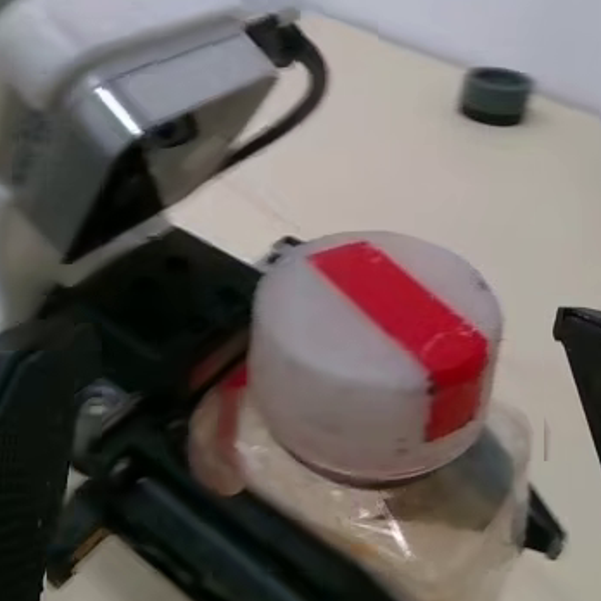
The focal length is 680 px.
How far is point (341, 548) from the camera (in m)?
0.106
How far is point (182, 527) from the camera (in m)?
0.124
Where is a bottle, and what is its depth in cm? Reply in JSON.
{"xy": [361, 423], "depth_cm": 10.0}
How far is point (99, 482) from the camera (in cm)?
13.8
